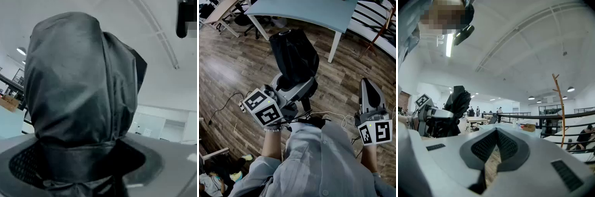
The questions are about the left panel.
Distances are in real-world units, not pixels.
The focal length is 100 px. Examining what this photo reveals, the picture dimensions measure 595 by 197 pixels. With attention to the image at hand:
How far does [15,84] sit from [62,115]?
1.52 meters

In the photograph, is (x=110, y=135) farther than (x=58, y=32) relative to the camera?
Yes

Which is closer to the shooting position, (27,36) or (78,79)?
(78,79)

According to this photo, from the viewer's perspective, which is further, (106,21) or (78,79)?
(106,21)

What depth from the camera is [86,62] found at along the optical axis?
3.43 inches

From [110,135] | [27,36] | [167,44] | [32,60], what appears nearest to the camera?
[32,60]

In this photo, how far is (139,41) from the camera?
2.65 metres

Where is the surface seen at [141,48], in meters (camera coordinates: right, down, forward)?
(1.381, -1.459, 2.870)

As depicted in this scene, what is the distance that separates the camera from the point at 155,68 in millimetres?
3412

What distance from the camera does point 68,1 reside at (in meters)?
2.04

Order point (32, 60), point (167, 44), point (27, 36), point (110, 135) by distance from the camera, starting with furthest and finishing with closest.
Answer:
point (27, 36)
point (167, 44)
point (110, 135)
point (32, 60)

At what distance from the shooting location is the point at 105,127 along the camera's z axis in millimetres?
95

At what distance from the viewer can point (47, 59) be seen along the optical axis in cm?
7.8

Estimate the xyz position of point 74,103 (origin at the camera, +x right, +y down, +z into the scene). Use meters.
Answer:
(-0.020, 0.005, 0.085)

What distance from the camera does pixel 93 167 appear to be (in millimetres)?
96

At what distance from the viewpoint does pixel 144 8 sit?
1.59 m

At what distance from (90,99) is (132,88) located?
45mm

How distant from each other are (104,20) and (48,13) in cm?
211.1

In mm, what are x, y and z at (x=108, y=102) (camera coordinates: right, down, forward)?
(9, 4, 94)

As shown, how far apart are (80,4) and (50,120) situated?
10.952 feet

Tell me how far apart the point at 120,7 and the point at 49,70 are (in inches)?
111.94

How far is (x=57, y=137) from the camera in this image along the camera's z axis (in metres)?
0.08

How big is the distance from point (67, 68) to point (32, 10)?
4.57 metres
